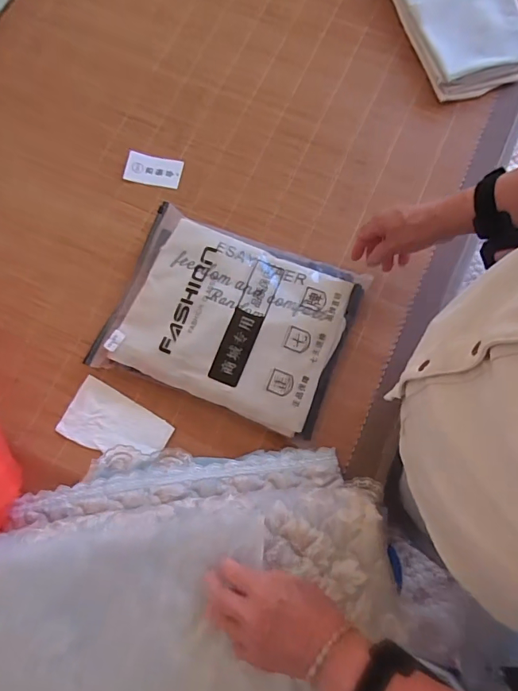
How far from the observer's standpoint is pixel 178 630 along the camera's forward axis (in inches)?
18.82

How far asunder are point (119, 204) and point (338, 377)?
0.446 m

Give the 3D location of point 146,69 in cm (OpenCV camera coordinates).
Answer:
(-20.3, -49.8, 83.0)

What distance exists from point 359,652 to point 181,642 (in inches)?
7.81

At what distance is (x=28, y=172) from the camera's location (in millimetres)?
769

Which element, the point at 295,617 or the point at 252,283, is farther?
the point at 252,283

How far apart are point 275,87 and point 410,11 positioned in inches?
10.43

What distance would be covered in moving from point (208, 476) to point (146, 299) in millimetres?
263

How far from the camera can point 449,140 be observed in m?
0.764

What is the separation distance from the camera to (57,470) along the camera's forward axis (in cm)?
63.9

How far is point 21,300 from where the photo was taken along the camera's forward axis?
71.0 cm

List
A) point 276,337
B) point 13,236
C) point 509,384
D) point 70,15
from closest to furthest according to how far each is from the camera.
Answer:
point 509,384 < point 276,337 < point 13,236 < point 70,15

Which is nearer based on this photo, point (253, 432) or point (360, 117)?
point (253, 432)

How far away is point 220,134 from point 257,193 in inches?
5.25

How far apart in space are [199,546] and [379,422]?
0.970 ft

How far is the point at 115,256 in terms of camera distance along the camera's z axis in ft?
2.383

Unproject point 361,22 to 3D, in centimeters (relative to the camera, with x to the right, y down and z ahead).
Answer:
(18.9, -59.9, 85.3)

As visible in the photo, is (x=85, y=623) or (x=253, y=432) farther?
(x=253, y=432)

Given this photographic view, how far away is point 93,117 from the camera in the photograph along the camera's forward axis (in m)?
0.801

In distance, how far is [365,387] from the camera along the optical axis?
2.144ft

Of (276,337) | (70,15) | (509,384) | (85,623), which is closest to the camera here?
(509,384)

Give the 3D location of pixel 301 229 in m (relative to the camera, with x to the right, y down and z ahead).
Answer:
(0.066, -0.182, 0.720)

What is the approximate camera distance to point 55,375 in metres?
0.682
